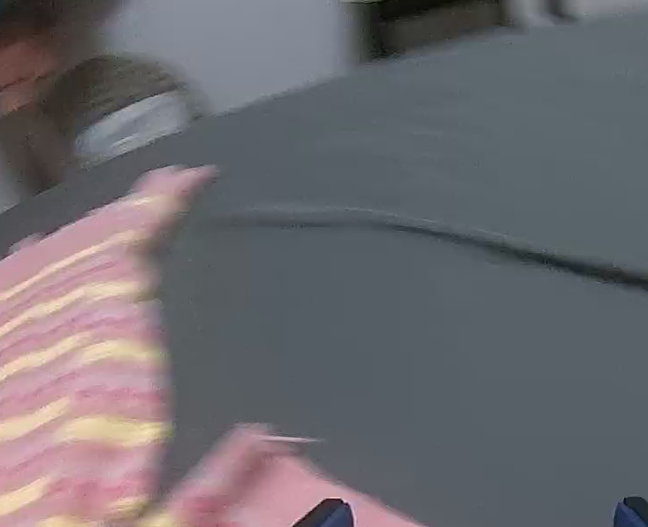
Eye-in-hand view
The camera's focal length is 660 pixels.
If I'm looking through this camera, how far away is pixel (342, 223)? Answer: Around 15.6 in.
Find the difference in distance from the camera, pixel (196, 44) versus pixel (113, 236). Answer: Roughly 45.9 in.
What's the camera's distance to pixel (62, 307)? Answer: Somewhere near 17.1 in.
the depth at pixel (292, 274)? Answer: Depth: 14.8 in.
I'm trying to tell which is farther from the camera, pixel (404, 85) or pixel (421, 136). Answer: Pixel (404, 85), I'd say.
